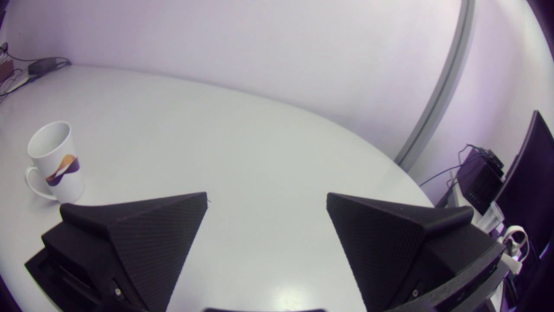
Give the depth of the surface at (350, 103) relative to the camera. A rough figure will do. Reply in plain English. Somewhere near 28 inches.
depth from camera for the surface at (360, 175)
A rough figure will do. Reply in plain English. Close to 18 inches.
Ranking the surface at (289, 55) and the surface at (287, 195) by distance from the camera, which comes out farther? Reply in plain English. I think the surface at (289, 55).
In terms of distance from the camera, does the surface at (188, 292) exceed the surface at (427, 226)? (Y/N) Y.
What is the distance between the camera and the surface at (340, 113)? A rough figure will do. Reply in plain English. Depth: 29 inches.
